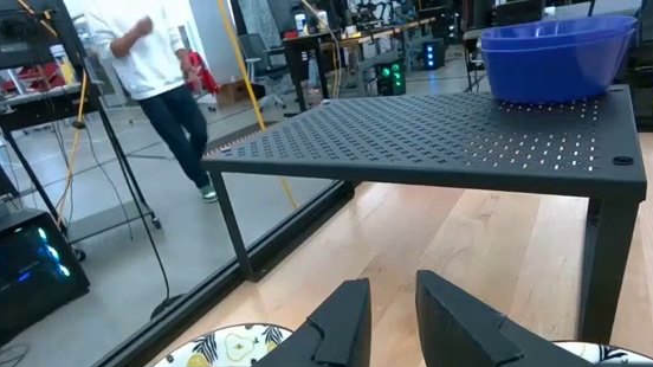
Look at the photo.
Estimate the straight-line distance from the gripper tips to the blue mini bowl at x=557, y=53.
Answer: The gap is 23.9 cm.
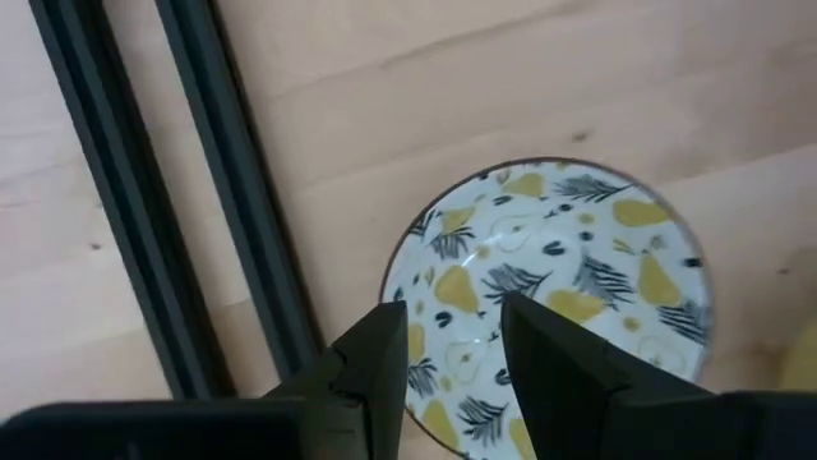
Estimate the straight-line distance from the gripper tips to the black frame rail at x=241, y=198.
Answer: The gap is 11.8 cm.
